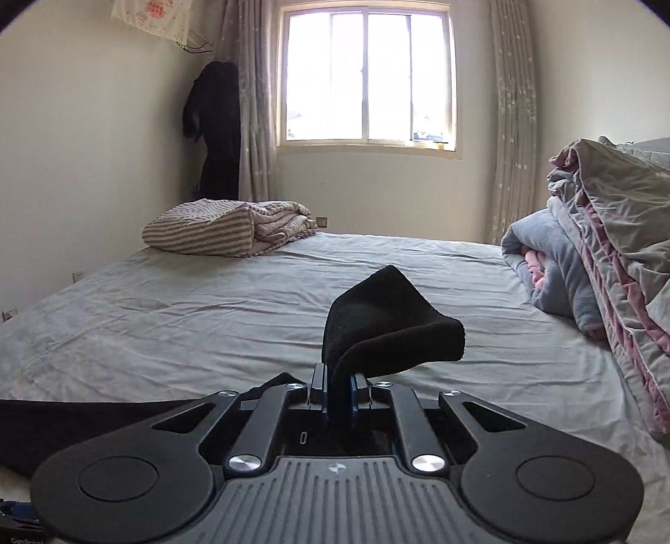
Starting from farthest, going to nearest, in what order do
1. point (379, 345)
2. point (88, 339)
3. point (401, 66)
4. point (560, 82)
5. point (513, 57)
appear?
point (401, 66) > point (513, 57) > point (560, 82) > point (88, 339) > point (379, 345)

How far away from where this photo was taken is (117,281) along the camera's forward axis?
813 millimetres

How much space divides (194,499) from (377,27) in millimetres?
2828

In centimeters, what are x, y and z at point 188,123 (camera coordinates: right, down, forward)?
(-109.5, -113.3, 199.4)

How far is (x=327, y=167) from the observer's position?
7.471ft

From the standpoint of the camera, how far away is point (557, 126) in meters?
1.540

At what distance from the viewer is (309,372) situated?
460 mm

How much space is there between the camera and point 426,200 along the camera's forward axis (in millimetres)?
2218

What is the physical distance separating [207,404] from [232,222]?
0.980 metres

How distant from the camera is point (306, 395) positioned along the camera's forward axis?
9.6cm

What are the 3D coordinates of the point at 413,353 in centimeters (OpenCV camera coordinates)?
(3.7, 3.8, 14.0)

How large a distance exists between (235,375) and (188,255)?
0.724 meters

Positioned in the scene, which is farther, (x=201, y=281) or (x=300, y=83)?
(x=300, y=83)

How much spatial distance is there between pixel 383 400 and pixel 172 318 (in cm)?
64.2

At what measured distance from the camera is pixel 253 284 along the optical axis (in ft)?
2.672

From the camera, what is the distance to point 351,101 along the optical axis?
2207mm

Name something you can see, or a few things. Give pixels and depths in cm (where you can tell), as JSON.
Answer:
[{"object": "dark hanging garment", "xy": [217, 125], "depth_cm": 194.5}, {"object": "folded striped blanket", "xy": [226, 226], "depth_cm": 99.0}, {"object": "window", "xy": [366, 74]}]

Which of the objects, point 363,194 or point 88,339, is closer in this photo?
point 88,339
